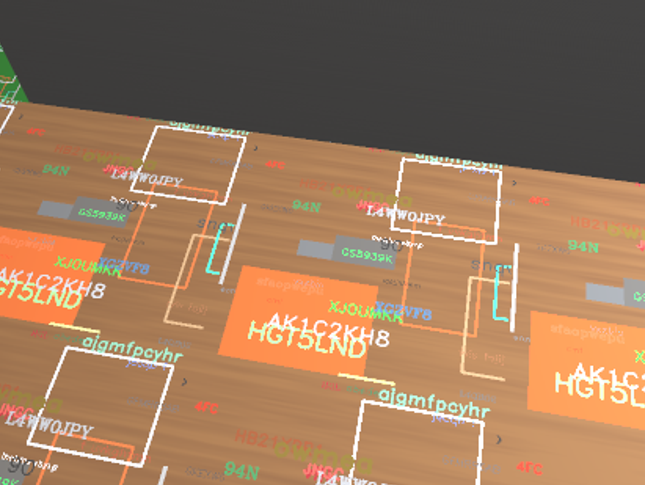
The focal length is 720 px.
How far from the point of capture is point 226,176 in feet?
1.780

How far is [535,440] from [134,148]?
0.360m

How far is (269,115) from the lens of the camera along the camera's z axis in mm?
869

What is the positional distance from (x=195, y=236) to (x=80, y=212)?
0.090 m

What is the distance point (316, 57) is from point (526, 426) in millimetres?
481

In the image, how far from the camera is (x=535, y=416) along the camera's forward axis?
17.27 inches

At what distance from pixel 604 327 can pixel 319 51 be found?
0.438m

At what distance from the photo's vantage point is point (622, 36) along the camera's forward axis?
0.690 m

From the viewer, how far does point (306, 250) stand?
1.659 feet

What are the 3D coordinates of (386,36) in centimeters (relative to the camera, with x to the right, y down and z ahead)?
(6.6, -21.0, 73.9)

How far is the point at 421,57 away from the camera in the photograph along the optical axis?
0.753 metres

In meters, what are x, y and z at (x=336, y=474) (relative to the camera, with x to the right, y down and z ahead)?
(0.008, 0.137, 0.420)

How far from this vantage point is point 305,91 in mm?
825

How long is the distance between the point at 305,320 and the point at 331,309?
2.0cm

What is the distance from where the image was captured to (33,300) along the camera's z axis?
0.485 m

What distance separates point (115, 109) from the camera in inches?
35.89

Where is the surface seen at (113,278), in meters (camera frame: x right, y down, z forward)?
(-0.146, 0.025, 0.494)
